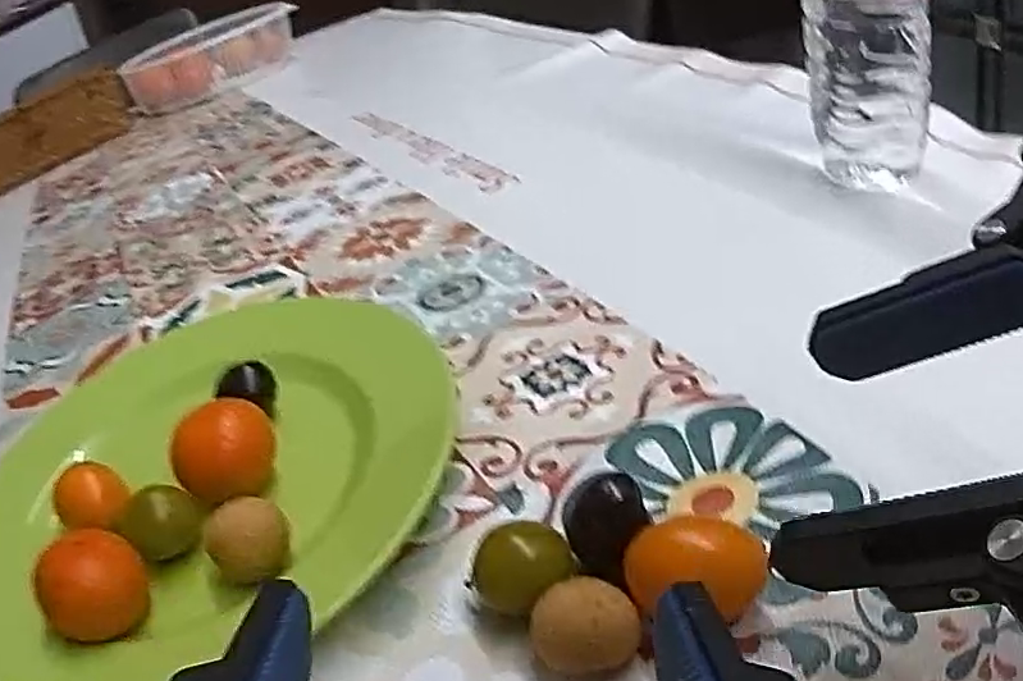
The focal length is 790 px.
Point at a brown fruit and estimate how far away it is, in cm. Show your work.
Position in the image: (587, 626)
Edge pixels: (585, 577), (585, 675)
Size in the image = 675 - 577 = 98 px
True size ≈ 2.5 cm
Depth = focal length × true size / size in the image = 790 × 2.5 / 98 = 20.2 cm
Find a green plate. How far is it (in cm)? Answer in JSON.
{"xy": [365, 396], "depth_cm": 29.7}
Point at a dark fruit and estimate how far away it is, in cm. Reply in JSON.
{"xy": [607, 511], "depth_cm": 20.8}
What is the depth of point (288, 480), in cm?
27.9
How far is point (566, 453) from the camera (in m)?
0.266
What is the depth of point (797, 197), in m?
0.371
